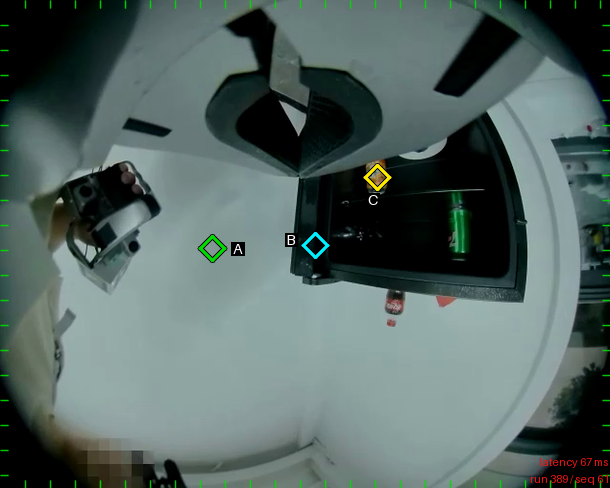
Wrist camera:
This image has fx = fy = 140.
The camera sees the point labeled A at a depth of 0.46 metres.
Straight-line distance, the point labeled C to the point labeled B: 0.29 metres.
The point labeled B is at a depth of 0.27 metres.
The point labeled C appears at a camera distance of 0.37 metres.
